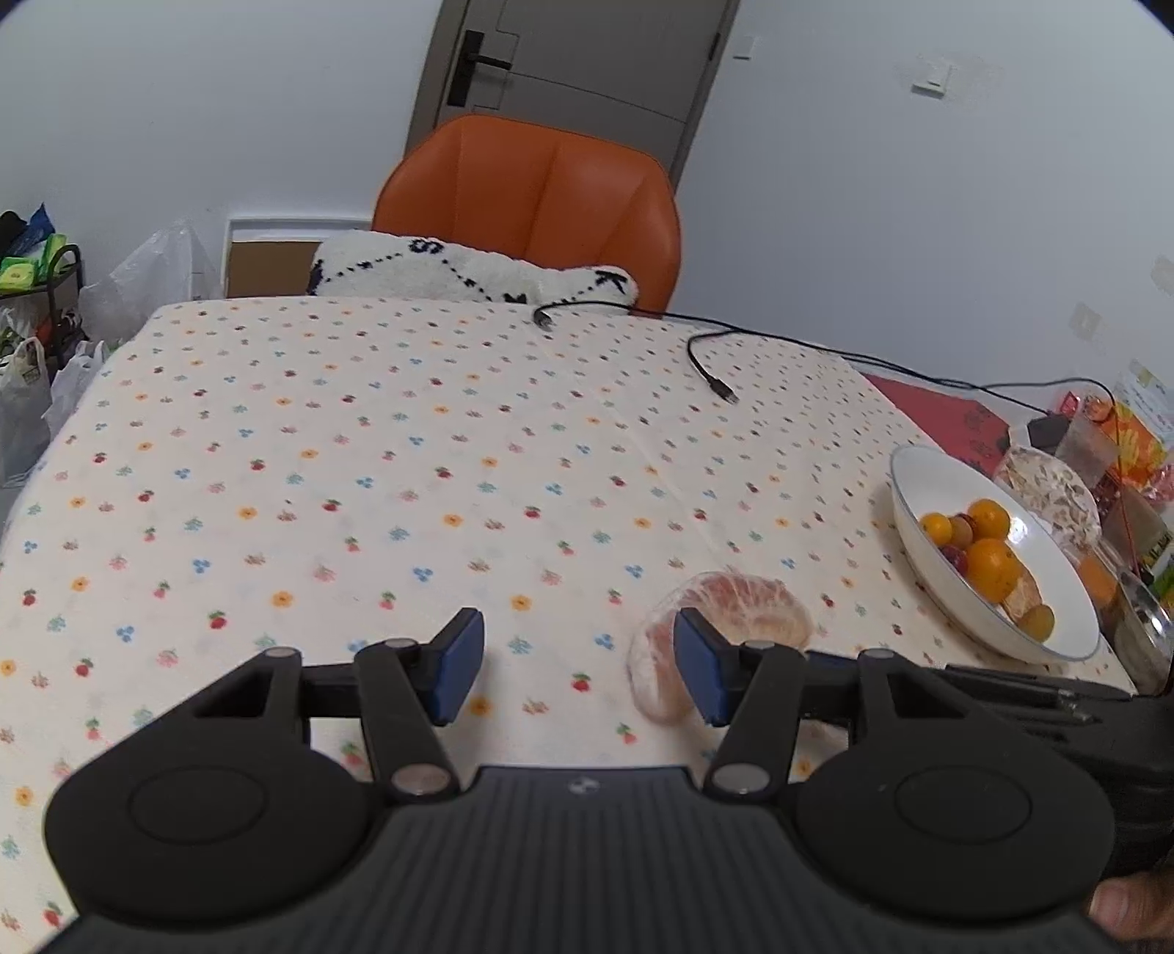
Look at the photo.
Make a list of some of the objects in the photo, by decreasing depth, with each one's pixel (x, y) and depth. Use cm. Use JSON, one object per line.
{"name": "gray door", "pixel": [635, 73], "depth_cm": 129.9}
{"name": "white wall switch", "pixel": [742, 45], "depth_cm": 121.7}
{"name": "cardboard box", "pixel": [254, 268], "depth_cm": 120.3}
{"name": "orange leather chair", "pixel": [542, 196], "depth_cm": 78.9}
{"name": "white bowl", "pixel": [924, 479], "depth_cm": 34.6}
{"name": "orange fruit", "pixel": [990, 520], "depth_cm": 31.6}
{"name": "orange fruit", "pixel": [938, 527], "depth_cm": 29.4}
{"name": "orange fruit", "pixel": [993, 570], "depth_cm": 26.4}
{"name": "clear plastic bag", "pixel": [743, 607], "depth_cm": 19.2}
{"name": "peeled pomelo segment", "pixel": [660, 693], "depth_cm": 17.9}

